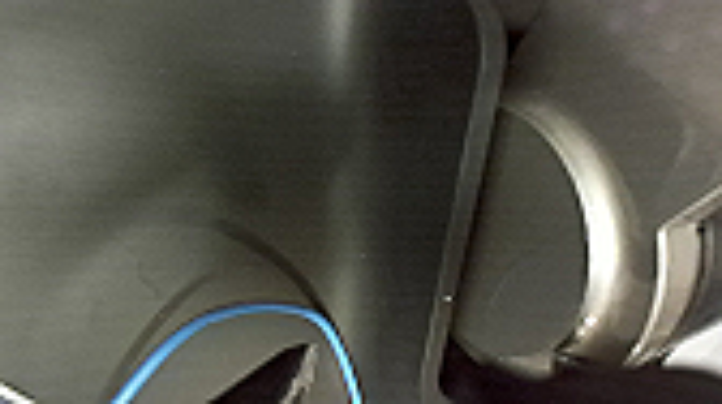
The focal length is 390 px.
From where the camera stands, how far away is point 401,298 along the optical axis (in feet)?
0.531

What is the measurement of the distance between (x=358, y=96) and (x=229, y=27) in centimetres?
4.9

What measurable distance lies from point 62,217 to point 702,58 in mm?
180

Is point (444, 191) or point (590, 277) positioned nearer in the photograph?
point (590, 277)

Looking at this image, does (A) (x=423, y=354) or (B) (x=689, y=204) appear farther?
(A) (x=423, y=354)

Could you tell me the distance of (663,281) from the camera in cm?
10.2

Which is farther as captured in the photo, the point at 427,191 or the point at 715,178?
the point at 427,191

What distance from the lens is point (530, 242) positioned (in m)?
0.126

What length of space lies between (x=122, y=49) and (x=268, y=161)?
56mm

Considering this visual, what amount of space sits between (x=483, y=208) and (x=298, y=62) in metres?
0.086

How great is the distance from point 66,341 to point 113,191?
0.056 metres

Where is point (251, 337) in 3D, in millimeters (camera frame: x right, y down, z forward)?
(-43, 52, 160)

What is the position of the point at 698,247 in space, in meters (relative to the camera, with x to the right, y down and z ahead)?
(0.093, 0.009, 0.103)

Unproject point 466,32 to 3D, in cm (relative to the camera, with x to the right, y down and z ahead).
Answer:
(3.4, -5.6, 11.8)

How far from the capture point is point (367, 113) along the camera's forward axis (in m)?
0.145

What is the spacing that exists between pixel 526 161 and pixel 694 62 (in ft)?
0.150

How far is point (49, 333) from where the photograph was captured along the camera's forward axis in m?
0.129

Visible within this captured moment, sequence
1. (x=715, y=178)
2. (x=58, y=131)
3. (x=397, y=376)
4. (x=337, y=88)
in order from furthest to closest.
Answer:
(x=397, y=376), (x=337, y=88), (x=58, y=131), (x=715, y=178)

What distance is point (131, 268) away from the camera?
0.134 meters

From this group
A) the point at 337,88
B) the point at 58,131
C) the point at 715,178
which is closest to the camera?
the point at 715,178

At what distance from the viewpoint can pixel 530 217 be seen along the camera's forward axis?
0.125 metres

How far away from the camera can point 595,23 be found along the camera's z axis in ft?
0.349

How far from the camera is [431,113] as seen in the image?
13.2cm
